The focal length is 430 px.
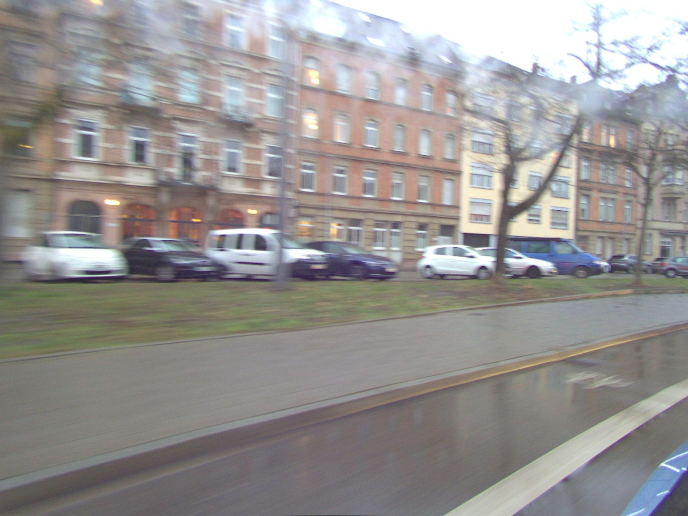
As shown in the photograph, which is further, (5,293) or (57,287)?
(57,287)

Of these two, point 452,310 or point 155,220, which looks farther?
point 155,220

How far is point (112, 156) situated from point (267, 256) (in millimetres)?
14410

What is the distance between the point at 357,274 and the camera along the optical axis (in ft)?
48.5

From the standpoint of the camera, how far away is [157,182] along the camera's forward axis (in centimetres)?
2296

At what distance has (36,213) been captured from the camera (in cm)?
2128

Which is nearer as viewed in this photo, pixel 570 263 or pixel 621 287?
pixel 621 287

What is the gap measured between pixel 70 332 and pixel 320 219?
2266 centimetres

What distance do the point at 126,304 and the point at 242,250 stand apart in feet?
20.9

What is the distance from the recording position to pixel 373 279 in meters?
14.6

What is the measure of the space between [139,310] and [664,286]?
59.8 feet

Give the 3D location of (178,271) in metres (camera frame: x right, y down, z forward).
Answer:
(-5.07, 0.40, 12.92)

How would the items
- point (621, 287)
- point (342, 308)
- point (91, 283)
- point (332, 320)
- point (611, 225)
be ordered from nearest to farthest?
point (332, 320), point (342, 308), point (91, 283), point (621, 287), point (611, 225)

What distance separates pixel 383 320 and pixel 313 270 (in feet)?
19.4

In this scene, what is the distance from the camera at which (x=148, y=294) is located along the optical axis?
9357 millimetres

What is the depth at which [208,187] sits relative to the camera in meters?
24.1

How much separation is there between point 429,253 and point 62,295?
14.2 meters

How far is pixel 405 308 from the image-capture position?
9.60 meters

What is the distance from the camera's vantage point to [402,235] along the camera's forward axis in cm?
3147

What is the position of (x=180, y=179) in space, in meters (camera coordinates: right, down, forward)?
(-9.32, -4.33, 24.02)

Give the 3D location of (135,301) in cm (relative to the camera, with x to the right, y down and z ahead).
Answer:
(-419, 84, 847)

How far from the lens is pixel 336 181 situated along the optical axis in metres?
30.3

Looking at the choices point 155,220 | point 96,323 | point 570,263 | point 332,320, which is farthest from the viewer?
point 155,220
